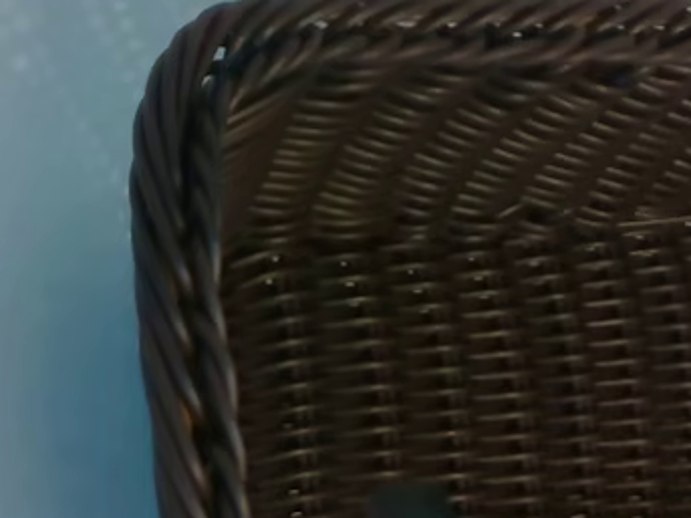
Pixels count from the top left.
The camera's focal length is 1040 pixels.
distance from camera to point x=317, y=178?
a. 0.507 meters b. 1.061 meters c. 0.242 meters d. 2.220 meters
c
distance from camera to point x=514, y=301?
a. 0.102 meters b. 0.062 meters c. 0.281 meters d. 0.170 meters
c
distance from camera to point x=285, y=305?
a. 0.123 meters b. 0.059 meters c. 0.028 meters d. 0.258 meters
d
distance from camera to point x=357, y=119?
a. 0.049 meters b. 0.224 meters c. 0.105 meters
b
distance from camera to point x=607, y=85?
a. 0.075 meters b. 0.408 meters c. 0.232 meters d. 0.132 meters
c
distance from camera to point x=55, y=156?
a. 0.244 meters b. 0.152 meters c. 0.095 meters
a
